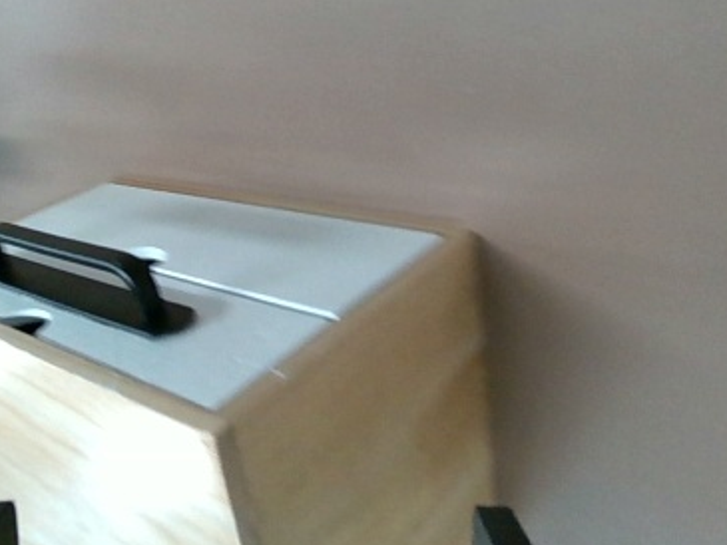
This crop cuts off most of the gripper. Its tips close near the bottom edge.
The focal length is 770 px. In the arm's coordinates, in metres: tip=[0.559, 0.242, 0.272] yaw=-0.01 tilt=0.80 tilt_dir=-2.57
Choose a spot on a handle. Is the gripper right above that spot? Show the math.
Handle: at (70, 279)
Where the gripper would land: (653, 152)
Offset right in the picture ≈ -0.263 m
Offset up in the picture ≈ -0.105 m
Picture right, in the arm's axes = (cos(yaw), sin(yaw)) = (cos(-0.01), sin(-0.01)) = (1.000, -0.010)
Picture up, in the arm's axes = (-sin(yaw), cos(yaw)) = (0.010, 1.000)
Move = offset right · picture right + offset up · picture up = -0.263 · (1.000, -0.010) + (-0.105) · (0.010, 1.000) = (-0.264, -0.102) m
Goal = tip + move = (0.559, 0.242) + (-0.264, -0.102) = (0.295, 0.140) m
Distance to move = √((-0.264)² + (-0.102)²) = 0.283 m
Lined up (within 0.02 m)? 0.283 ≥ 0.02, so no
